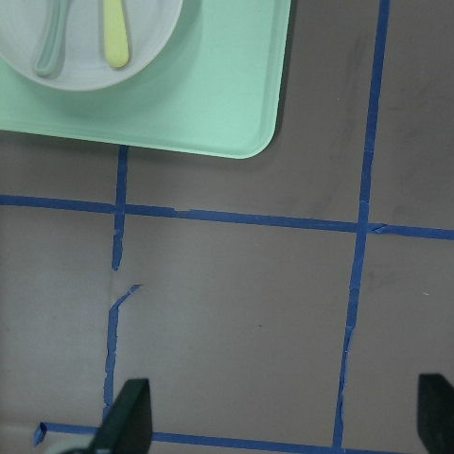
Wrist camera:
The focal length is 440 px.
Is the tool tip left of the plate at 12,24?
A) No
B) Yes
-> A)
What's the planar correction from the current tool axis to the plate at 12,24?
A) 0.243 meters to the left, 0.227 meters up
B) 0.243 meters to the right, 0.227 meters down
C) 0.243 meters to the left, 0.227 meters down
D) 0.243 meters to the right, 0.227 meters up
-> A)
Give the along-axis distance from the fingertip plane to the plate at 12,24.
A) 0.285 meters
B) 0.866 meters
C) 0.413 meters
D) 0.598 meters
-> A)
